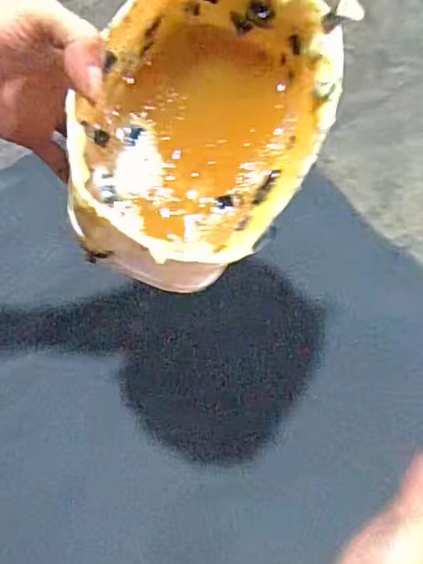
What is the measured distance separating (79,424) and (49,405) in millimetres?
36

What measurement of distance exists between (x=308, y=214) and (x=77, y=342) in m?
0.295

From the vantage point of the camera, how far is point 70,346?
0.581m

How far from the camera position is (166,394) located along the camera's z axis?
1.860 ft

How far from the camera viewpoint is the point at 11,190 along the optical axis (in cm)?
67.1

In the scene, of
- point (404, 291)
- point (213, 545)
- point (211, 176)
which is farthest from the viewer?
point (404, 291)

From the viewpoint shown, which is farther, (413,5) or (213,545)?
(413,5)

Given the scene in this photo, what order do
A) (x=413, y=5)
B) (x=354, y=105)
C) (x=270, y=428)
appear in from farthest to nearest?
(x=413, y=5)
(x=354, y=105)
(x=270, y=428)

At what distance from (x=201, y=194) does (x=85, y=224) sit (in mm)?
81

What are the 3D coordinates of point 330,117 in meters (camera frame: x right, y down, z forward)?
(0.071, -0.098, 0.371)

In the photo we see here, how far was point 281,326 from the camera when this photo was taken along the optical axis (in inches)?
23.58

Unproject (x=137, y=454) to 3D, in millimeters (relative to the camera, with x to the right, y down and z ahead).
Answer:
(-72, 170, 536)

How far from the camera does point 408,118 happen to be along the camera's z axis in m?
0.785

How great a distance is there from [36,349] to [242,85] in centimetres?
32.8

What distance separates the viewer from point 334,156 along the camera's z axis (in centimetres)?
73.4

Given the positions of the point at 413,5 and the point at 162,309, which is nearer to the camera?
the point at 162,309

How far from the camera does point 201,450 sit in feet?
1.770

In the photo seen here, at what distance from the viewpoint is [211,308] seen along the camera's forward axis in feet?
1.969

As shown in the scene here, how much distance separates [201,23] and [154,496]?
1.283ft

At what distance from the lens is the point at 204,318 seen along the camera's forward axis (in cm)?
59.8

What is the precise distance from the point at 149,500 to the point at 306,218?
35.3cm

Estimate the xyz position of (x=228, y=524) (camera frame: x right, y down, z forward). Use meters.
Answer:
(0.016, 0.223, 0.498)

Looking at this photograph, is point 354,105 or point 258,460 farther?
point 354,105
